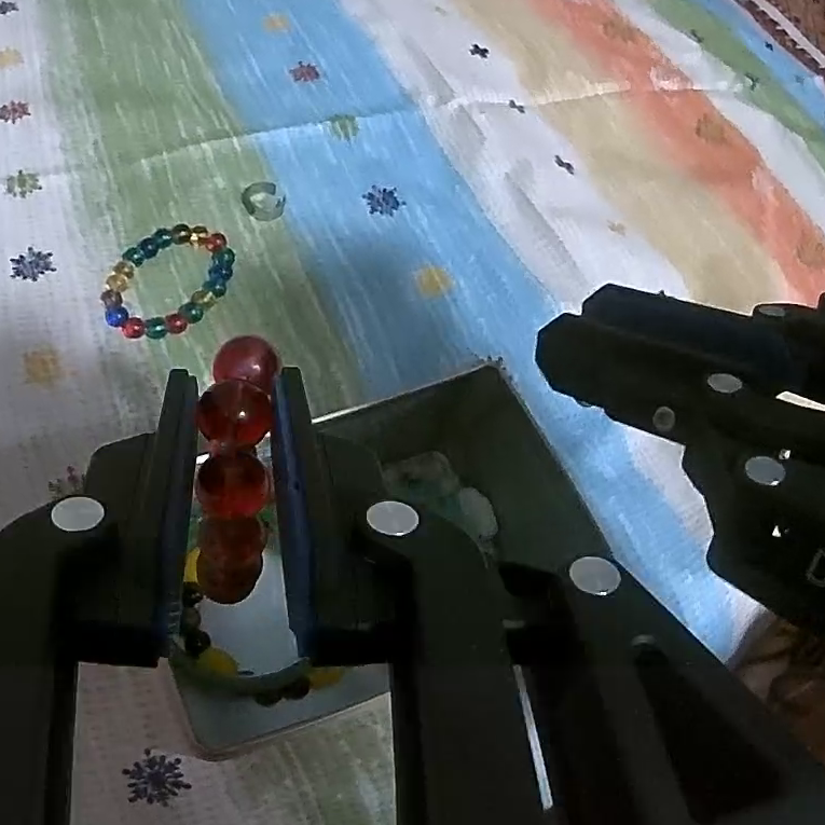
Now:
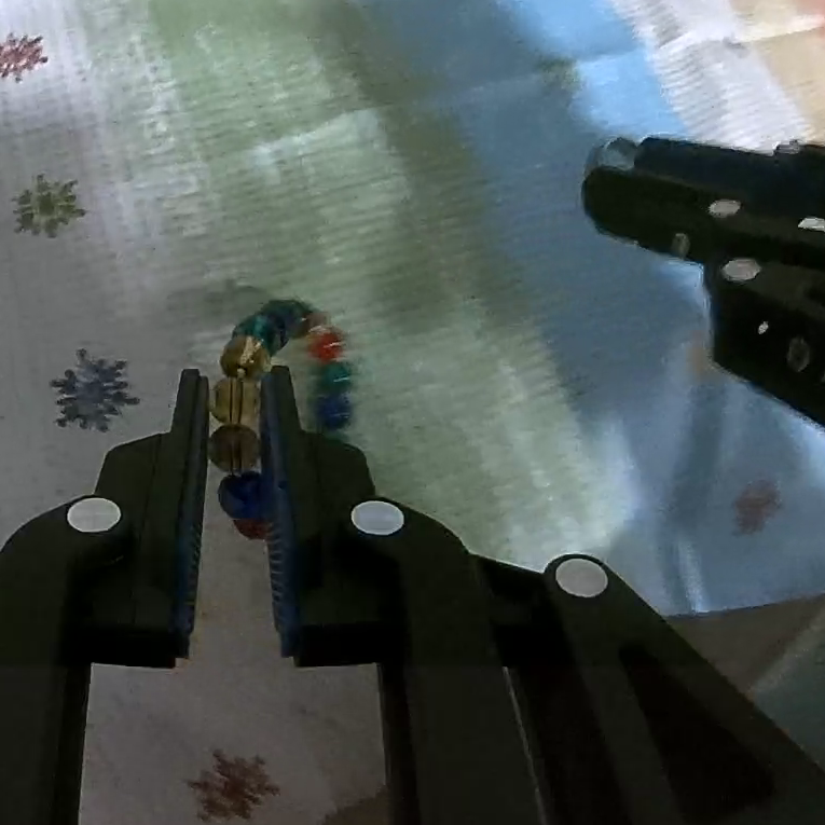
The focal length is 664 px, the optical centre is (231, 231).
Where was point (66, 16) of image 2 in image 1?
[44, 95]
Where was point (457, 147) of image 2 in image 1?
[262, 163]
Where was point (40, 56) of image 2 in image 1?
[27, 112]
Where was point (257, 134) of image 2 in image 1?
[141, 153]
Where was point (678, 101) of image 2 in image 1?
[444, 142]
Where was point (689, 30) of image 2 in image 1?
[464, 96]
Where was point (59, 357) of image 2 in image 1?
[18, 250]
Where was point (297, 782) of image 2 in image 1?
hidden
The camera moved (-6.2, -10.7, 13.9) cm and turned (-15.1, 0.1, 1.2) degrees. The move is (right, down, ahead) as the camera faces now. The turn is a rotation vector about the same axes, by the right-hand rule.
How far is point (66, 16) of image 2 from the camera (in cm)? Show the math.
In image 1: (44, 95)
Lens distortion: too large to triangulate
Estimated depth ≈ 22.7 cm
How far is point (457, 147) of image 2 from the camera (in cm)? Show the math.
In image 1: (262, 163)
Lens distortion: too large to triangulate
Estimated depth ≈ 21.6 cm
